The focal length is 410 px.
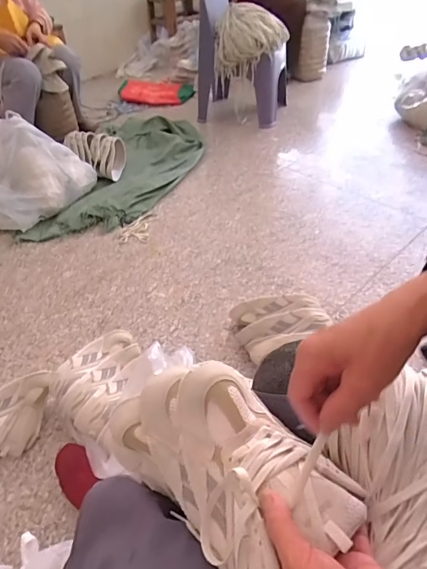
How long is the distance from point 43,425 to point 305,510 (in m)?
0.737

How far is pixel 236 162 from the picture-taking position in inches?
68.58

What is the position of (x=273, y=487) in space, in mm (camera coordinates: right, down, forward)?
(50, 171, 357)

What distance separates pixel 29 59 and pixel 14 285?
101.0 cm

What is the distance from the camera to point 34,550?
59.8cm

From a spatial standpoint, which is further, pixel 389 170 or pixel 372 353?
pixel 389 170

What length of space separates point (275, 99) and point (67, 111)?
1040mm

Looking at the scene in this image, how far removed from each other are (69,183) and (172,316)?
0.748m

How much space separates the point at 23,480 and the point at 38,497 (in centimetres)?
5.1

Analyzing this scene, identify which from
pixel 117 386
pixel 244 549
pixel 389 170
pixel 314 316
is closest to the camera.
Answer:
pixel 244 549

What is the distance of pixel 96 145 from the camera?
171.6cm

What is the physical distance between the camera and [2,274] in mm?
1283

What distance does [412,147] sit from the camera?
1735 millimetres

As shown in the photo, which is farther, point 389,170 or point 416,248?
point 389,170

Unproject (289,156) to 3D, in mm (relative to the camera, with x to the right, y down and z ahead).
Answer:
(323, -546, 1766)

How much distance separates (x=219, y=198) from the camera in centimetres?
154.4

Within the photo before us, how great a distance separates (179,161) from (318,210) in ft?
2.230

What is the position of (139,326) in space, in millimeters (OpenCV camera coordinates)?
(-201, 114, 1103)

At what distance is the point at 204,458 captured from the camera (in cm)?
39.4

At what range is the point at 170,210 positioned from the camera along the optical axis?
5.014 feet

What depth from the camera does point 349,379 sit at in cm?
31.9

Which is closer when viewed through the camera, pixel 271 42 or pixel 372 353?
pixel 372 353

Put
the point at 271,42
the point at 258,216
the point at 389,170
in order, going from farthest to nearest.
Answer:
the point at 271,42 > the point at 389,170 > the point at 258,216
